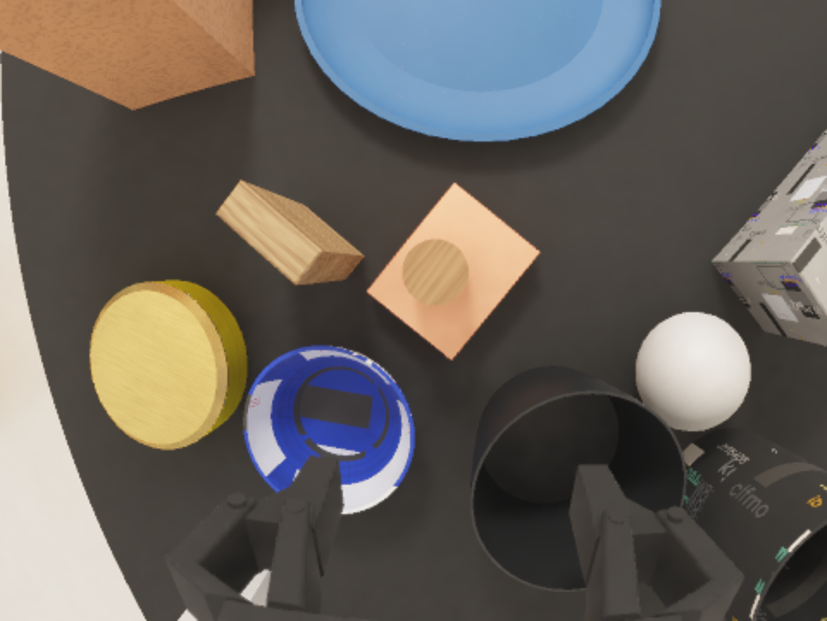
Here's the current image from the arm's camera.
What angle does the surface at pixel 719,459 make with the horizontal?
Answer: 89°.
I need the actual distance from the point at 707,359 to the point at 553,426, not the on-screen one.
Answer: 9cm.
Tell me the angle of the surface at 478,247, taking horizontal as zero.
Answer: 0°.
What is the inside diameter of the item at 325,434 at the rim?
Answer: 8cm.
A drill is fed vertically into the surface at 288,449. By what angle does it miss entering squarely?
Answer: 63°.
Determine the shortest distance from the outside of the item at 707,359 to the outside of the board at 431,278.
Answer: 6cm.
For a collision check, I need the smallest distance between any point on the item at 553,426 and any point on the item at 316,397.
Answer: 3cm.
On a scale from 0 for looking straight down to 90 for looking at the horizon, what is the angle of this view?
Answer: 7°.
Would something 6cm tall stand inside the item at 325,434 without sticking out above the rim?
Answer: Nope.
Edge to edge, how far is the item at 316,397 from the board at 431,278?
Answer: 2cm.
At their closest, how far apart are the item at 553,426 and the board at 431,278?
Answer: 3cm.
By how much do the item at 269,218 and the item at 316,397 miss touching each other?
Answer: 3cm.
